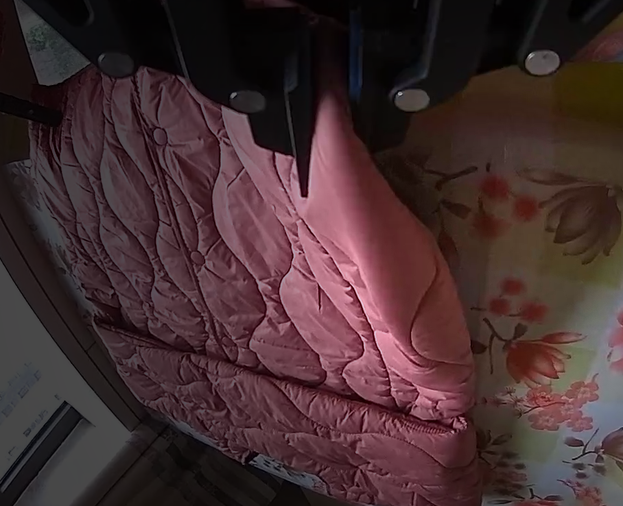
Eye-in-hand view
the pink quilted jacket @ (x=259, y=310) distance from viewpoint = 0.346 meters
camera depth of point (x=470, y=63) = 0.069 meters
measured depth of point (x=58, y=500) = 0.879 meters
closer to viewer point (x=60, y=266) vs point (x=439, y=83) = point (x=439, y=83)
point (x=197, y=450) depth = 0.975 meters
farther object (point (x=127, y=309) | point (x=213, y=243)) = point (x=127, y=309)
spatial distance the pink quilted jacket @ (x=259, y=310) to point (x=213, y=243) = 0.068 meters
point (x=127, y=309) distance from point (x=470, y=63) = 0.490 meters
